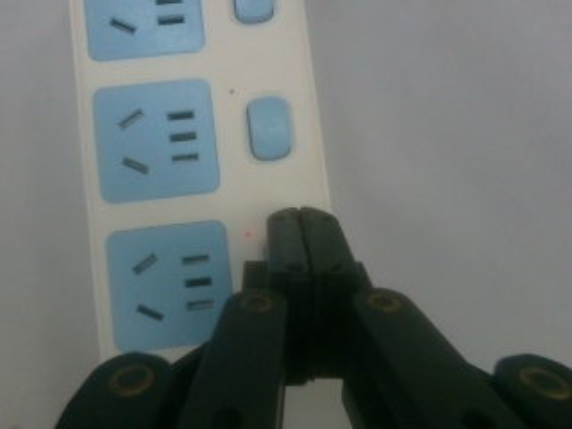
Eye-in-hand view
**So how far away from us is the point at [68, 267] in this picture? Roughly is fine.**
approx. 13 cm

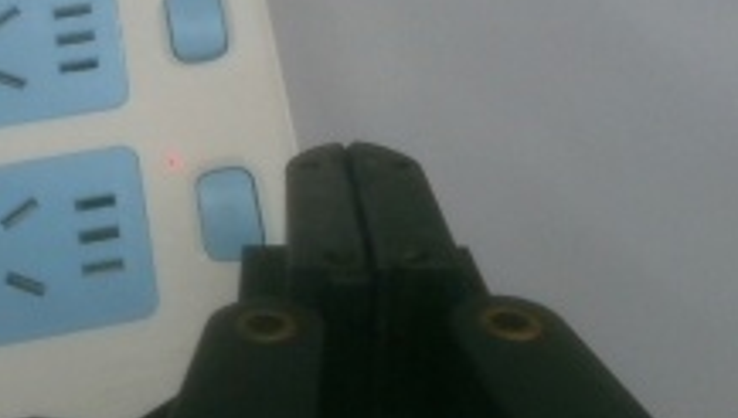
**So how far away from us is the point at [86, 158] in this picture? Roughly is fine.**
approx. 14 cm

